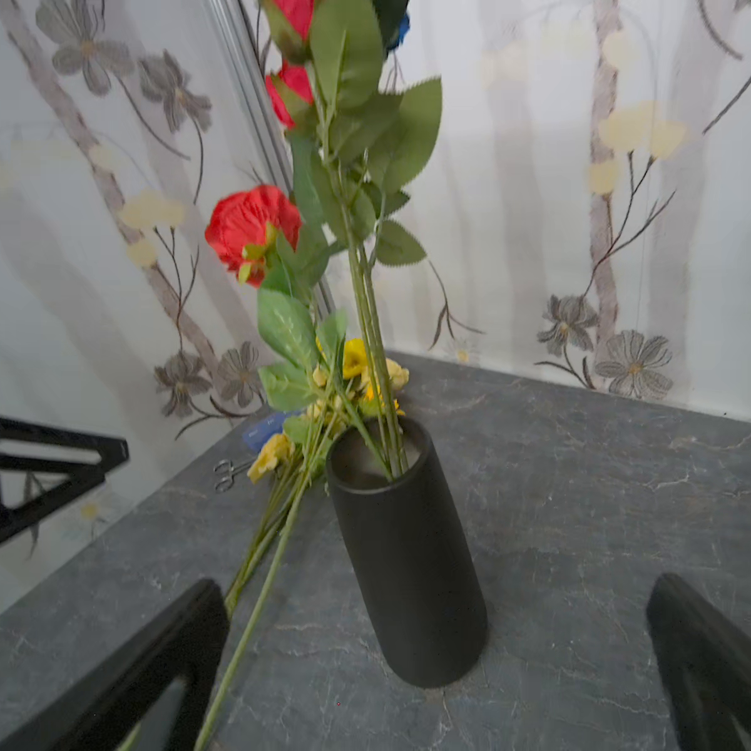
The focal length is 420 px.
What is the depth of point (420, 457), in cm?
28.1
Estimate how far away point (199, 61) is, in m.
0.641
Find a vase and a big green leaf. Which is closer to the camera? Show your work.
Vase: at (398, 520), depth ≈ 26.8 cm
Big green leaf: at (343, 35), depth ≈ 20.6 cm
Depths: 20.6 < 26.8
Answer: big green leaf
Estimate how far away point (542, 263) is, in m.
0.603
